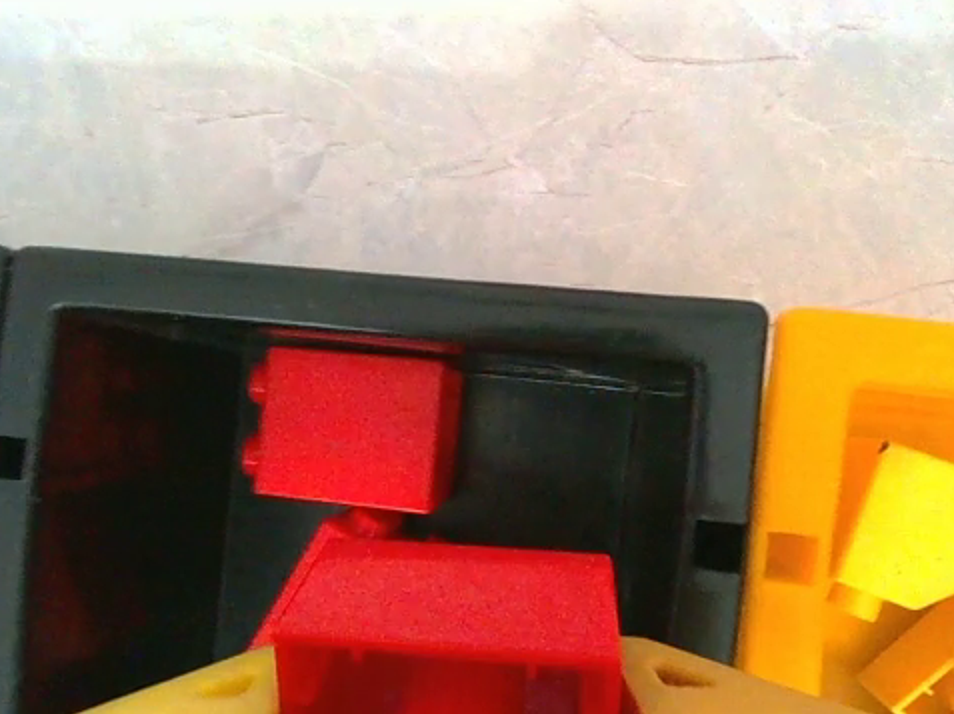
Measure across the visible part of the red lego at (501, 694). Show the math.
Real size ≈ 3.2 cm
Edges: (279, 694), (621, 694)
Apparent size = 621 − 279 = 342 px
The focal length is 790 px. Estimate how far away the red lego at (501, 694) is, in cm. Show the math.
Depth = focal length × real size ÷ apparent size = 790 × 3.2 ÷ 342 = 7.4 cm
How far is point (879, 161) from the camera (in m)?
0.18
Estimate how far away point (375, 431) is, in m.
0.16
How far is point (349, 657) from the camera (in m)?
0.07
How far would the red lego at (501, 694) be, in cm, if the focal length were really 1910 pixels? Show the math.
Depth = focal length × real size ÷ apparent size = 1910 × 3.2 ÷ 342 = 17.9 cm
